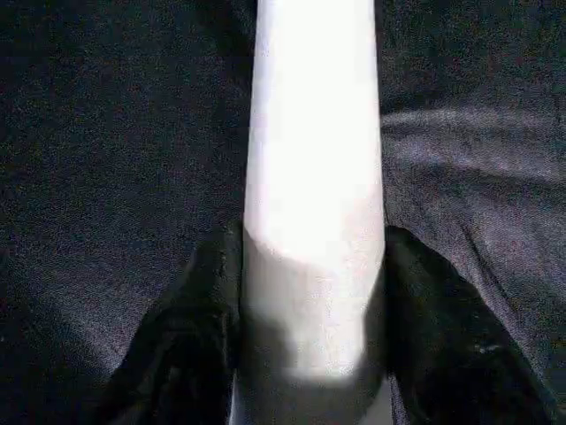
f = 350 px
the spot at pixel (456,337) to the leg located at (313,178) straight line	5 cm
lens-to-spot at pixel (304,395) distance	8 cm
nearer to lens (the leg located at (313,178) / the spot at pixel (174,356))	The spot at pixel (174,356)
